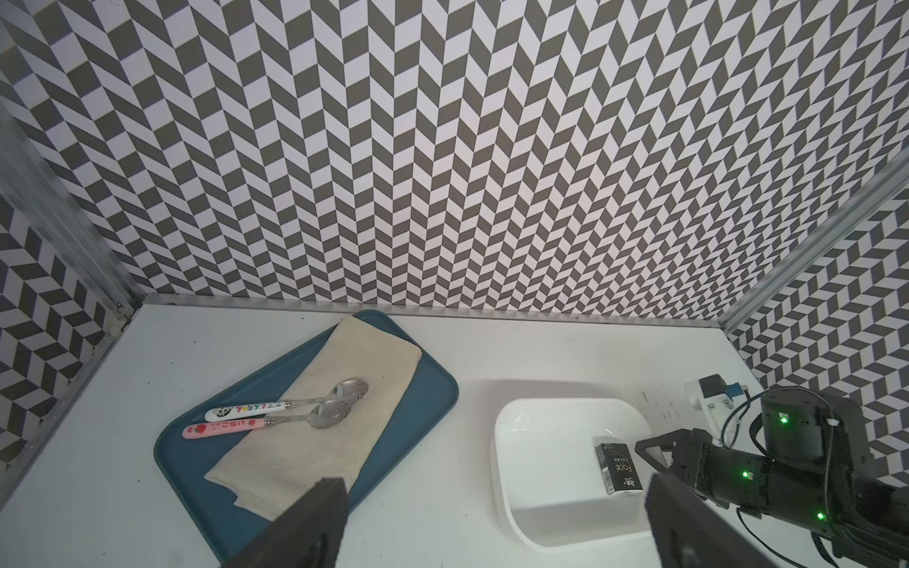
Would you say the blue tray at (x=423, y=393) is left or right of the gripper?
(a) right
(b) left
b
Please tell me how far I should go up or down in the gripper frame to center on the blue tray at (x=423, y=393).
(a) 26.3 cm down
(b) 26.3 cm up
a
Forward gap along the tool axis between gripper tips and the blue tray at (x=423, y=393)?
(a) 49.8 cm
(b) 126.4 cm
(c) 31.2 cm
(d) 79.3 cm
c
